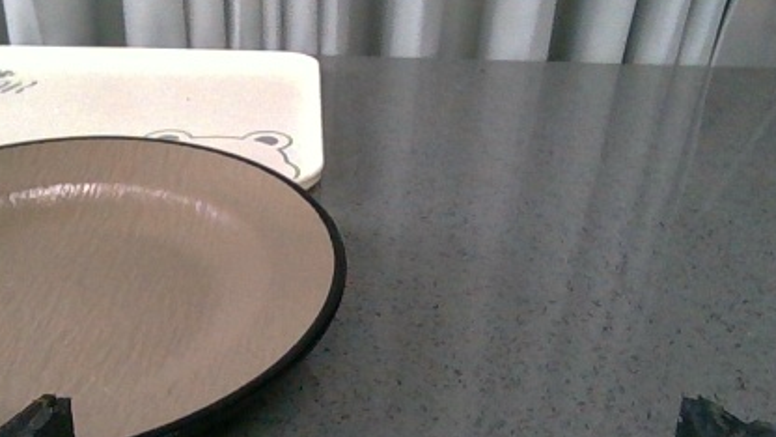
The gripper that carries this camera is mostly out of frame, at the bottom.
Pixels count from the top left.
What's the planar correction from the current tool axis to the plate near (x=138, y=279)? left: 79 millimetres and down: 105 millimetres
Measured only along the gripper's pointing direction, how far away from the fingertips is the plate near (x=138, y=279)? 202 millimetres
